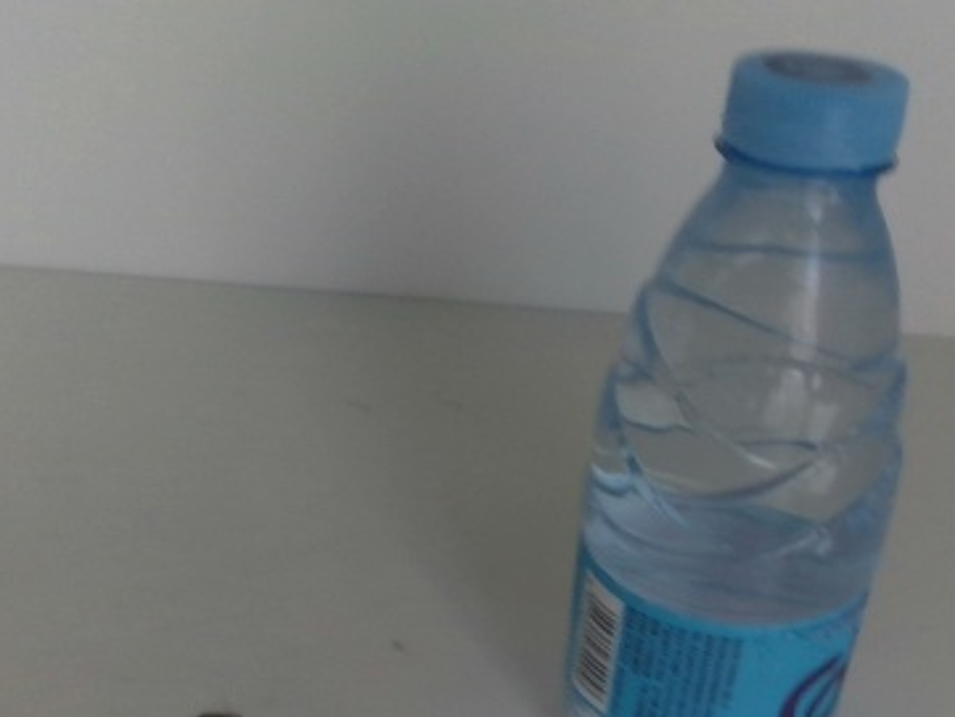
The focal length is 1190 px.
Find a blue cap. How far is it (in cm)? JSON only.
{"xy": [813, 117], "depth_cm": 19.9}
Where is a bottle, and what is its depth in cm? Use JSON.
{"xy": [742, 477], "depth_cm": 22.2}
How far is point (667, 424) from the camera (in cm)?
22.4
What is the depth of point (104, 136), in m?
0.467
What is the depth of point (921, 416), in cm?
44.9
